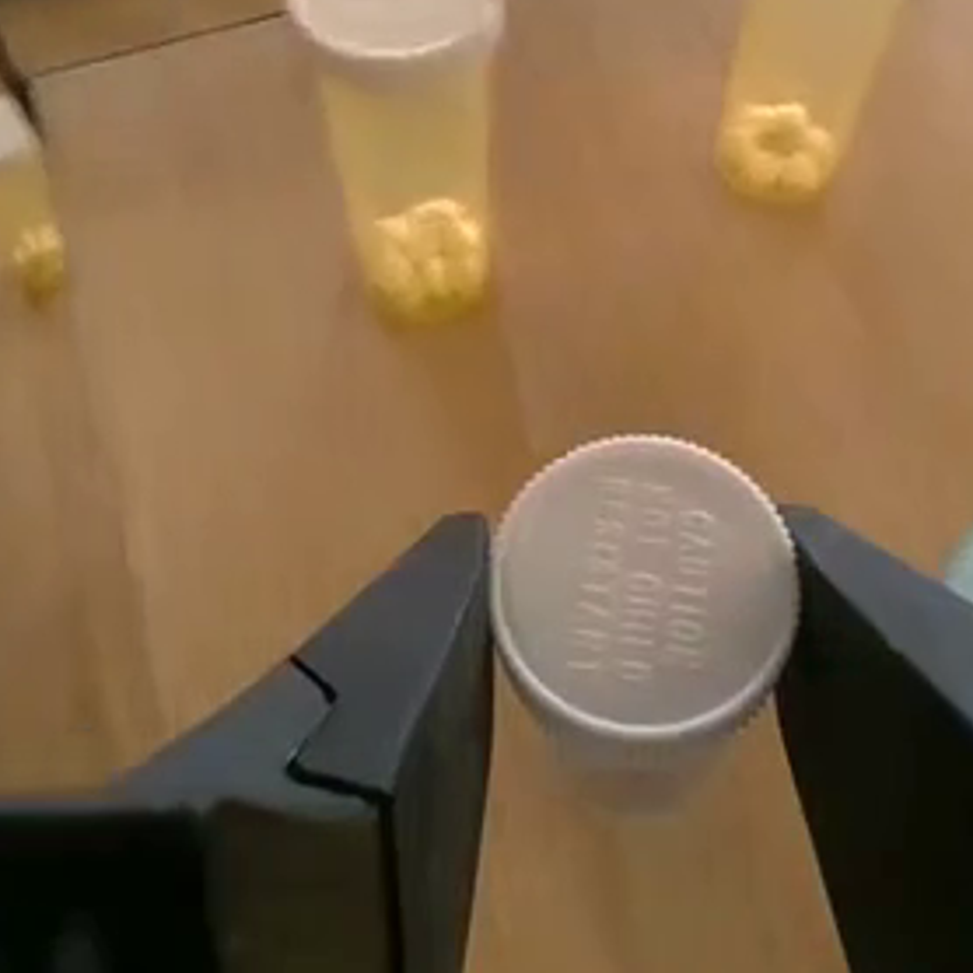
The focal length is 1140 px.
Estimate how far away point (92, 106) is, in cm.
20.9
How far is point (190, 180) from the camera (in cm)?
20.1
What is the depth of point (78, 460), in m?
0.331
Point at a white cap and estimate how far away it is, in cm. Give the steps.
Location: (642, 589)
Opposite edges: (644, 435), (644, 754)
Span in the image = 754 − 435 = 319 px
Physical span ≈ 2.5 cm
Distance = focal length × physical span / span in the image = 1140 × 2.5 / 319 = 8.9 cm
